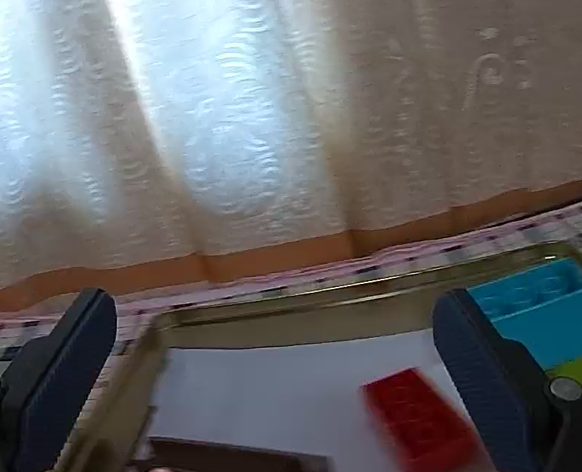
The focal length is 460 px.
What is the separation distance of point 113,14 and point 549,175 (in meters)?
0.469

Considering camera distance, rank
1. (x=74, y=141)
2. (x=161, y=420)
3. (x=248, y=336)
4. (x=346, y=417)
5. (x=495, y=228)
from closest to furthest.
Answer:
(x=346, y=417)
(x=161, y=420)
(x=248, y=336)
(x=74, y=141)
(x=495, y=228)

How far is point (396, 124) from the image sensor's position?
399mm

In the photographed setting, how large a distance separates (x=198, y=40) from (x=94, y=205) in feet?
0.609

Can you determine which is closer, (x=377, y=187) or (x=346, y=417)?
(x=346, y=417)

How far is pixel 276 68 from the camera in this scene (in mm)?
363

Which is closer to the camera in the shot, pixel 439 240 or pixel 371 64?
pixel 371 64

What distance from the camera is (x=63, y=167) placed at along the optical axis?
1.317 ft

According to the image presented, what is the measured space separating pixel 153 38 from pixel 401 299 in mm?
292

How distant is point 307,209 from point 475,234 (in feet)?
0.553

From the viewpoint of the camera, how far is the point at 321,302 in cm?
29.7

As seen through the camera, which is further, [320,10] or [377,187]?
[377,187]

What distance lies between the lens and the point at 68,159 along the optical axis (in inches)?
15.48

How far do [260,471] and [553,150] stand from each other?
1.382 ft

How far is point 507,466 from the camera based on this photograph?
70 millimetres

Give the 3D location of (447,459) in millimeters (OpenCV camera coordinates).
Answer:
(70, 103, 179)

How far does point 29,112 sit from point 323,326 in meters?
0.354

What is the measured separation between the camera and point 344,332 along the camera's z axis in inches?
11.89

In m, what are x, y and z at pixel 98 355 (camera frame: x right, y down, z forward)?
(-0.045, 0.030, 0.099)

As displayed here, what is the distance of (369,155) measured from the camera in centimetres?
41.2

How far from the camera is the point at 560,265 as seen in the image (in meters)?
0.192

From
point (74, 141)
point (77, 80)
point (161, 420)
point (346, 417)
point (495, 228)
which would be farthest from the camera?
point (495, 228)

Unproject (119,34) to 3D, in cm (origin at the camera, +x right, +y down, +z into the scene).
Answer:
(-15.3, -17.6, 35.2)
